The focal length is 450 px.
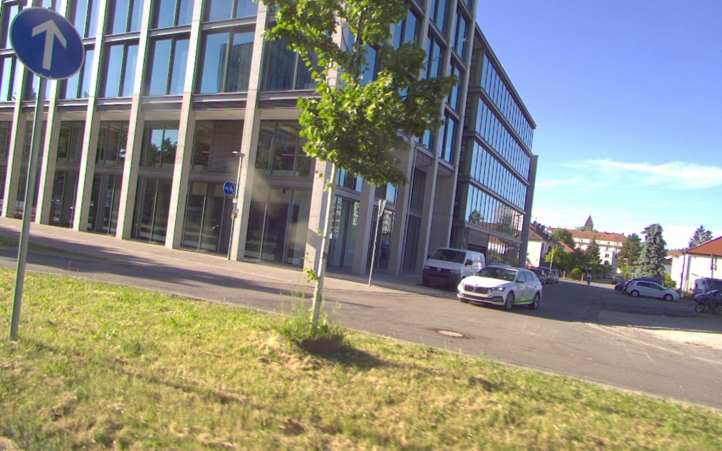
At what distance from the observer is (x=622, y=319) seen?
18132 mm

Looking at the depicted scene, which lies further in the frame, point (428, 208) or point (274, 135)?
point (428, 208)

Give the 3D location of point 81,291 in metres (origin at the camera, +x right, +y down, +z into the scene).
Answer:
(-4.64, 1.06, 7.34)

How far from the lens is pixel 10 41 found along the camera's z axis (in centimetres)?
384

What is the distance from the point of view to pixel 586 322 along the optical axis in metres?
14.9

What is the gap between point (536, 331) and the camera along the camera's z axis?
35.6 feet

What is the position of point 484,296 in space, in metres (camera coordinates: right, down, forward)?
(4.10, 2.27, 14.84)

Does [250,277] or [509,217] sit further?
[509,217]

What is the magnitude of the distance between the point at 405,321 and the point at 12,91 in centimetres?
3282

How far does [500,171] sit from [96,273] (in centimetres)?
3900

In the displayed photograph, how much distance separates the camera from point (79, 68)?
425 centimetres

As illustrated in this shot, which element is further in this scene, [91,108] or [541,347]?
[91,108]

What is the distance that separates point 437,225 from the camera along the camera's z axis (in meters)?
32.2

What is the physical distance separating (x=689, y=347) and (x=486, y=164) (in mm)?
29117

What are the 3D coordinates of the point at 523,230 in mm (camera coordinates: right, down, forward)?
(20930, 626, 57969)

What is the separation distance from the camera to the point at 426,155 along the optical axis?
90.2 ft

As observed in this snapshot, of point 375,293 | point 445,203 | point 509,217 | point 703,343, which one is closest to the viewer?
point 703,343

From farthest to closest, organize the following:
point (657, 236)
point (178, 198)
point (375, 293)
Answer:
point (657, 236), point (178, 198), point (375, 293)

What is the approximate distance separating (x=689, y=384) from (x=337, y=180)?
19.9ft

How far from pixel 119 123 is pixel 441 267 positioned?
21.4 meters

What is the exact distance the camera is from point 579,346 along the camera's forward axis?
9.31 metres

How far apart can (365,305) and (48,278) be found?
6784 mm

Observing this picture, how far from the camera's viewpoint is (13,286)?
6.99 metres
